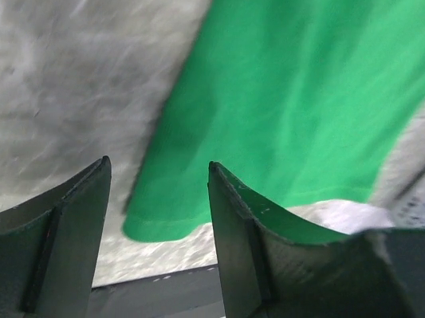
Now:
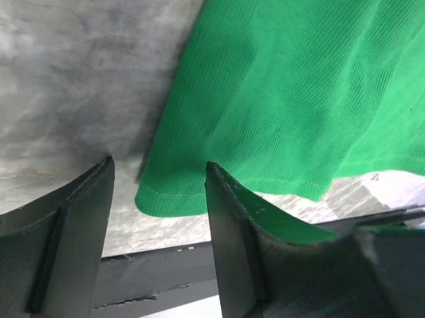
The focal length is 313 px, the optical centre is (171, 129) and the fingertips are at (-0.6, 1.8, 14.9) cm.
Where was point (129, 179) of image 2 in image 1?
[116, 211]
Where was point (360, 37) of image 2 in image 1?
[294, 95]
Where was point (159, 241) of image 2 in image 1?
[139, 270]
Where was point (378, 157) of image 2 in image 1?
[323, 188]
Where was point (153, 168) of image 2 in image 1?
[137, 200]
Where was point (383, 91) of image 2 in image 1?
[315, 133]
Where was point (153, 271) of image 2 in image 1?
[131, 302]
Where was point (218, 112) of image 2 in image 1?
[191, 153]
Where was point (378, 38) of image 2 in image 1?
[308, 95]
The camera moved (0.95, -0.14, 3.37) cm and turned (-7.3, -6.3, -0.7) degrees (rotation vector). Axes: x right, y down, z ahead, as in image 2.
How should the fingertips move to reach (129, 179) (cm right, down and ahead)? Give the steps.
Match in image 1: (116, 211)
Lens distortion: small
Corrected for the turn = (116, 211) rotated by (7.3, 6.3, 0.7) degrees = (151, 168)
Parallax in x = 151 - 129 = 22 px
Pixels from centre = 151 - 171 = -20 px
Depth = (focal length * move right - pixels from centre * move ahead) / parallax = (313 * 0.95 - (-20) * 3.37) / 22 = (297.35 - (-67.4)) / 22 = 364.75 / 22 = 16.6 cm
Right of the camera = (x - centre x) * depth / focal length = (129 - 171) * 16.6 / 313 = -2.2 cm
Down from the camera = (y - centre y) * depth / focal length = (179 - 129) * 16.6 / 313 = 2.7 cm
From the fingertips = (right, down, depth) - fingertips = (-2.2, 2.7, 16.6) - (-0.6, 1.8, 14.9) = (-1.6, 0.9, 1.7) cm
Would the fingertips close on that exact spot? maybe
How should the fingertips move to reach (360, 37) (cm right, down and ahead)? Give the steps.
Match in image 1: (294, 95)
Lens distortion: small
Corrected for the turn = (294, 95) rotated by (7.3, 6.3, 0.7) degrees = (340, 53)
Parallax in x = 340 - 360 = -20 px
Pixels from centre = 340 - 171 = 169 px
Depth = (focal length * move right - pixels from centre * move ahead) / parallax = (313 * 0.95 - 169 * 3.37) / (-20) = (297.35 - 569.53) / (-20) = -272.18 / (-20) = 13.6 cm
Right of the camera = (x - centre x) * depth / focal length = (360 - 171) * 13.6 / 313 = 8.2 cm
Down from the camera = (y - centre y) * depth / focal length = (37 - 129) * 13.6 / 313 = -4.0 cm
From the fingertips = (right, down, depth) - fingertips = (8.2, -4.0, 13.6) - (-0.6, 1.8, 14.9) = (8.8, -5.8, -1.3) cm
Would the fingertips close on that exact spot? no
